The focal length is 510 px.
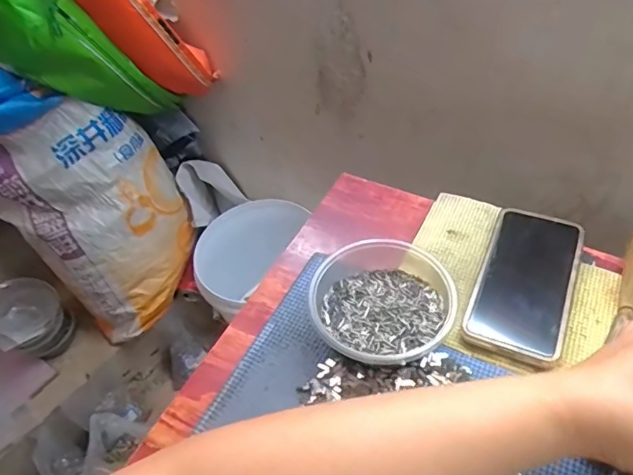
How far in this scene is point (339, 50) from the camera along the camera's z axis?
0.725m

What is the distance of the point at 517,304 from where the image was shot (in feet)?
1.402

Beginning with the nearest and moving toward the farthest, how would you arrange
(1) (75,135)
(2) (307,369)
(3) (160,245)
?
(2) (307,369)
(1) (75,135)
(3) (160,245)

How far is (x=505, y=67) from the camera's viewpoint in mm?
588

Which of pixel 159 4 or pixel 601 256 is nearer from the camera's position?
pixel 601 256

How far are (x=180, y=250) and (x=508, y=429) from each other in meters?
0.870

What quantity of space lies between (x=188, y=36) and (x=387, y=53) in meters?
0.511

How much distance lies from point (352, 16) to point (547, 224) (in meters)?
0.388

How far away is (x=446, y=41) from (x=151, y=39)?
49.0cm

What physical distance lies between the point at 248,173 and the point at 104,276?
1.274ft

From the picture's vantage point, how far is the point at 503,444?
0.267 meters

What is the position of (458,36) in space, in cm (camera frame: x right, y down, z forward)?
(16.8, -23.8, 60.8)

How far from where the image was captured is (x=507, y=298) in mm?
433

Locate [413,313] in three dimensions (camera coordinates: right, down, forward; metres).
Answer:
(0.078, 0.061, 0.412)

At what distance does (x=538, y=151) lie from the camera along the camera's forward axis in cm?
63.4

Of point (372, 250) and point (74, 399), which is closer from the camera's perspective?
point (372, 250)

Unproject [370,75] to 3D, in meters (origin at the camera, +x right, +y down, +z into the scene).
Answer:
(0.077, -0.230, 0.728)

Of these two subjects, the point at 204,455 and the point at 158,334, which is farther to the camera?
the point at 158,334

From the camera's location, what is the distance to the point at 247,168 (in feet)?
3.811

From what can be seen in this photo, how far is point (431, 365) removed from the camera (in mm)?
407

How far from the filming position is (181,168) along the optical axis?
41.83 inches

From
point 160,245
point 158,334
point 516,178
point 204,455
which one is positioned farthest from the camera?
point 158,334

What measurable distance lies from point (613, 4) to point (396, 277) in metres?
0.325
